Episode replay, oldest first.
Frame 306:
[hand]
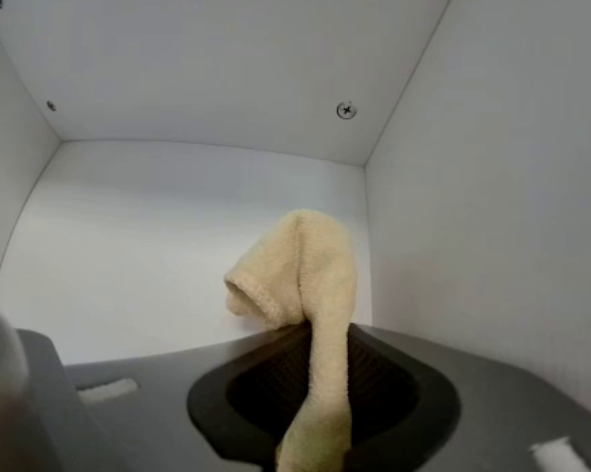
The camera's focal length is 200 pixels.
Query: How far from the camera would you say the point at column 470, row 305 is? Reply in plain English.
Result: The point at column 470, row 305 has a depth from the camera of 55 mm.
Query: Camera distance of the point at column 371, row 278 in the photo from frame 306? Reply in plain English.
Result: The distance from the camera to the point at column 371, row 278 in the photo from frame 306 is 139 mm.
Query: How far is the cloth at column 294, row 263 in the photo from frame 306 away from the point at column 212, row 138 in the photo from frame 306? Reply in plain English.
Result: The estimated distance from the point at column 212, row 138 in the photo from frame 306 to the cloth at column 294, row 263 in the photo from frame 306 is 142 mm.
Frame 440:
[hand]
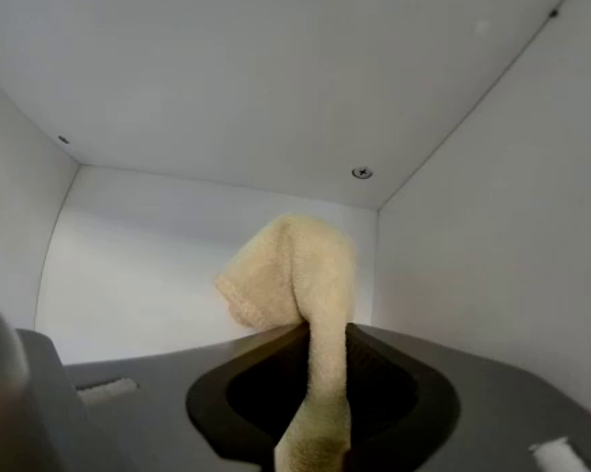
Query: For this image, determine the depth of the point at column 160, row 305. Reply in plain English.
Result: Measured from the camera, the point at column 160, row 305 is 167 mm away.
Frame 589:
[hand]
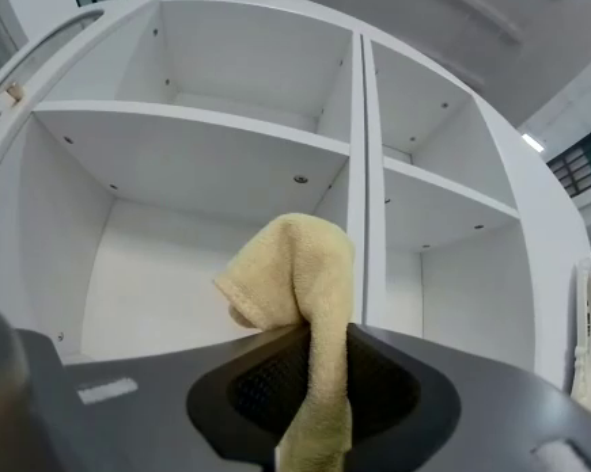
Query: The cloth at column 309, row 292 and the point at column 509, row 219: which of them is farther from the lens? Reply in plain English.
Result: Ranking the cloth at column 309, row 292 and the point at column 509, row 219 by depth, the farther comes out as the point at column 509, row 219.
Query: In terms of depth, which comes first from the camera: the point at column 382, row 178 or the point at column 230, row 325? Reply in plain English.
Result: Comparing how far the point at column 382, row 178 and the point at column 230, row 325 are from the camera, the nearer is the point at column 382, row 178.
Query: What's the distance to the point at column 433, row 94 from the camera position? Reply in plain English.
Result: Looking through the camera, the point at column 433, row 94 is about 316 mm away.
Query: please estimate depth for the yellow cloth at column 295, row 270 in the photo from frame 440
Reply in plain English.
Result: Seen from the camera, the yellow cloth at column 295, row 270 in the photo from frame 440 lies at a depth of 106 mm.
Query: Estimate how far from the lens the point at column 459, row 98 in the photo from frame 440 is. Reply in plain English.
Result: The point at column 459, row 98 in the photo from frame 440 lies at roughly 59 mm from the camera.
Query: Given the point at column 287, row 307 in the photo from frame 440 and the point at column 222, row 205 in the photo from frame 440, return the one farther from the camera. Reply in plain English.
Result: For the point at column 287, row 307 in the photo from frame 440 versus the point at column 222, row 205 in the photo from frame 440, the deeper object is the point at column 222, row 205 in the photo from frame 440.
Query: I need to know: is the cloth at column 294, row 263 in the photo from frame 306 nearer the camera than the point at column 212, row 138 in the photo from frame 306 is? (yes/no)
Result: Yes
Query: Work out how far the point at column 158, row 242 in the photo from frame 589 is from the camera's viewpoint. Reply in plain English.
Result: Looking through the camera, the point at column 158, row 242 in the photo from frame 589 is about 353 mm away.
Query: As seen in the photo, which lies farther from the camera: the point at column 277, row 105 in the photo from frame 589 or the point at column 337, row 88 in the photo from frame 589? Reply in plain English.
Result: For the point at column 277, row 105 in the photo from frame 589 versus the point at column 337, row 88 in the photo from frame 589, the deeper object is the point at column 277, row 105 in the photo from frame 589.
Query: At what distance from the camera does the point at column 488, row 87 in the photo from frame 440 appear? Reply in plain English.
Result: The camera is separated from the point at column 488, row 87 in the photo from frame 440 by 48 mm.
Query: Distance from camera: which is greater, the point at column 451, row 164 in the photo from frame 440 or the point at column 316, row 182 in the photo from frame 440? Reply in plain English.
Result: When the point at column 451, row 164 in the photo from frame 440 and the point at column 316, row 182 in the photo from frame 440 are compared by camera distance, the farther is the point at column 316, row 182 in the photo from frame 440.
